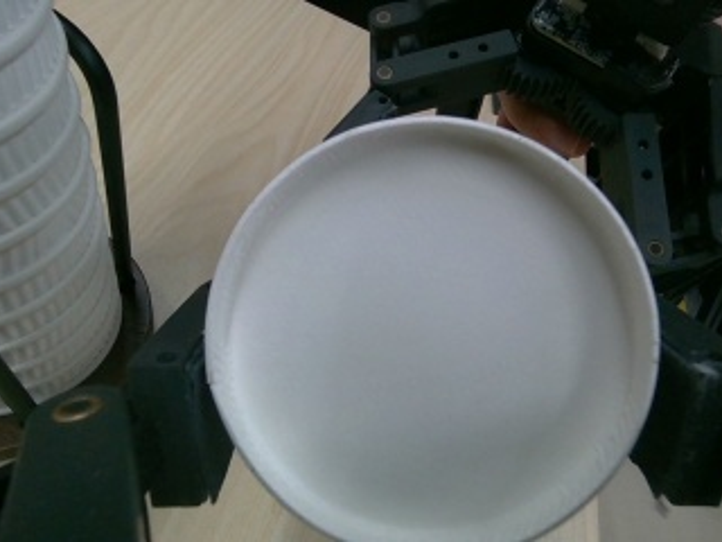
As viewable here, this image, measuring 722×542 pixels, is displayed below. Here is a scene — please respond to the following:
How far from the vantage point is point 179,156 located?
0.961ft

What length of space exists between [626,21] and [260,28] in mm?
334

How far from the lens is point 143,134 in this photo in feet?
0.967

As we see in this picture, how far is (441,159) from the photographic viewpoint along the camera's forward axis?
0.073 metres

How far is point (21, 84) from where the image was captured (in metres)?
0.102

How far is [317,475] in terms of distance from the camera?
75 mm

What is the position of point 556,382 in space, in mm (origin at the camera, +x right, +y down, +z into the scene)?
(30, 17, 74)

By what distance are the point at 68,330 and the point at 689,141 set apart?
20.7cm

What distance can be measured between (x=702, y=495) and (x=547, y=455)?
0.88 inches

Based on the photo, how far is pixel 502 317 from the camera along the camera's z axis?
7.5 cm

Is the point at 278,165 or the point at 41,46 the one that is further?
the point at 278,165

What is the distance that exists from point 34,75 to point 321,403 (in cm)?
9.4

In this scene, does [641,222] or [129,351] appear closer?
[641,222]

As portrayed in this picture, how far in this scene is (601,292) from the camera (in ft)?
0.242

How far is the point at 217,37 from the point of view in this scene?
1.236 ft

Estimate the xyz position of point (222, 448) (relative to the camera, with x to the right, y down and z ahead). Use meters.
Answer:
(-0.023, 0.029, 0.080)

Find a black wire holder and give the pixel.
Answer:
[109,190]

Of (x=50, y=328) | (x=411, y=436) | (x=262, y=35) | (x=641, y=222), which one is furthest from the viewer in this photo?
(x=262, y=35)
